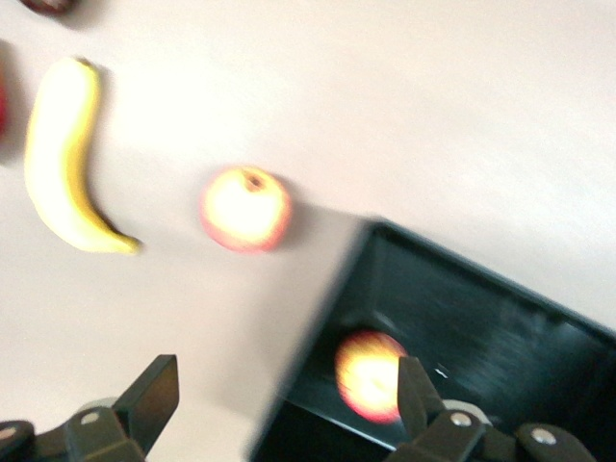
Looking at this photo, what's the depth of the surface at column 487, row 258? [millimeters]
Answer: Approx. 375 mm
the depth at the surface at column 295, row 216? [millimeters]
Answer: Approx. 382 mm
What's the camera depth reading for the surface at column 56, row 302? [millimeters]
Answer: Approx. 417 mm
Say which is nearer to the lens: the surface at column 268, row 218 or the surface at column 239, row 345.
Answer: The surface at column 268, row 218
